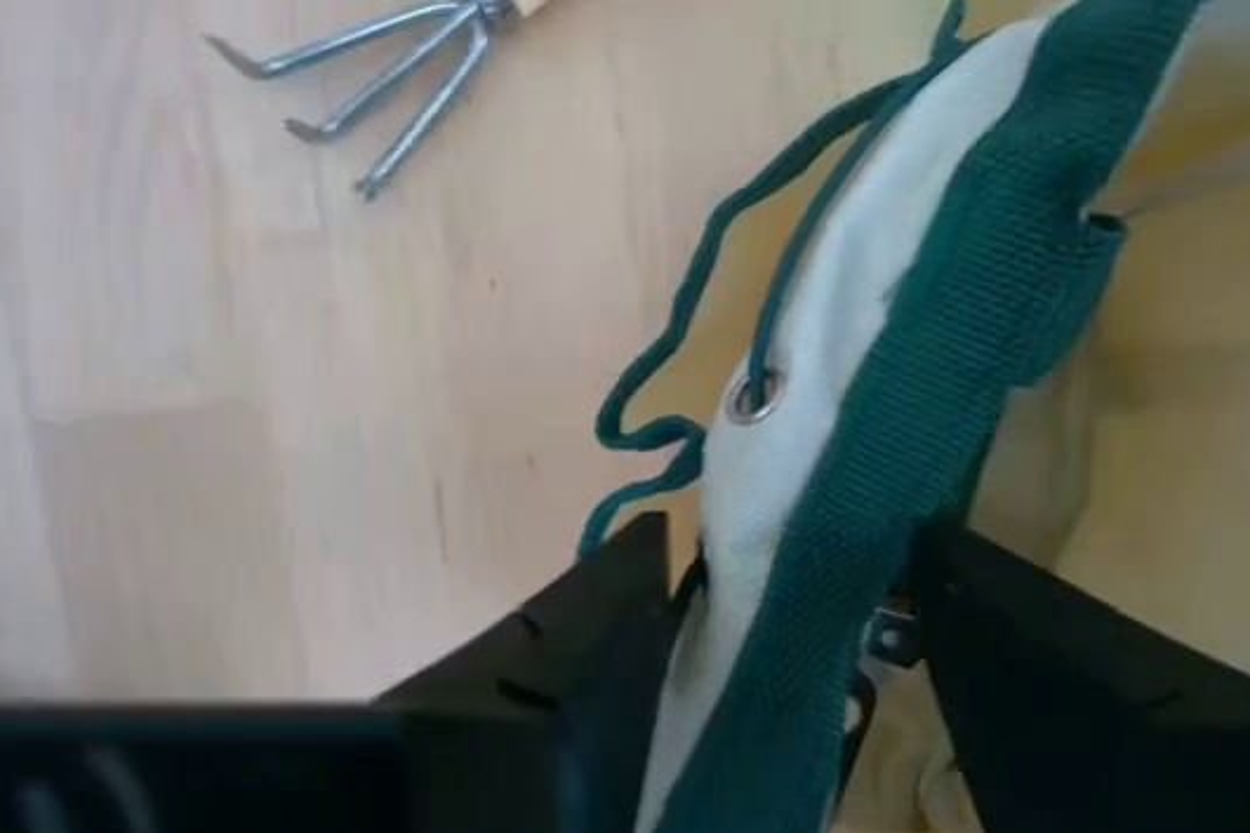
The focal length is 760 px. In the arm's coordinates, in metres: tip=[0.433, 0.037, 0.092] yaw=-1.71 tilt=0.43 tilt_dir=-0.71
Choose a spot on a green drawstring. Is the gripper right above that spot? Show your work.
Green drawstring: at (655, 431)
Going straight down, the gripper lands at: (801, 547)
Gap right in the image ≈ -0.006 m
Gap up in the image ≈ 0.014 m
Image right, in the arm's axes = (cos(yaw), sin(yaw)) = (cos(-1.71), sin(-1.71)) = (-0.139, -0.990)
Image up, in the arm's axes = (-sin(yaw), cos(yaw)) = (0.990, -0.139)
Move = gap right * image right + gap up * image up = -0.006 * (-0.139, -0.990) + 0.014 * (0.990, -0.139) = (0.015, 0.004) m
Target = tip + move = (0.433, 0.037) + (0.015, 0.004) = (0.448, 0.041) m
Length of the move = sqrt(0.015^2 + 0.004^2) = 0.016 m
Lined up (within 0.02 m)? 0.016 < 0.02, so yes
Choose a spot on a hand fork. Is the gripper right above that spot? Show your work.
Hand fork: at (403, 69)
Going straight down, the gripper lands at: (801, 547)
Gap right in the image ≈ -0.070 m
Gap up in the image ≈ 0.103 m
Image right, in the arm's axes = (cos(yaw), sin(yaw)) = (cos(-1.71), sin(-1.71)) = (-0.139, -0.990)
Image up, in the arm's axes = (-sin(yaw), cos(yaw)) = (0.990, -0.139)
Move = gap right * image right + gap up * image up = -0.070 * (-0.139, -0.990) + 0.103 * (0.990, -0.139) = (0.112, 0.055) m
Target = tip + move = (0.433, 0.037) + (0.112, 0.055) = (0.545, 0.092) m
Length of the move = sqrt(0.112^2 + 0.055^2) = 0.125 m
Lined up (within 0.02 m)? 0.125 >= 0.02, so no
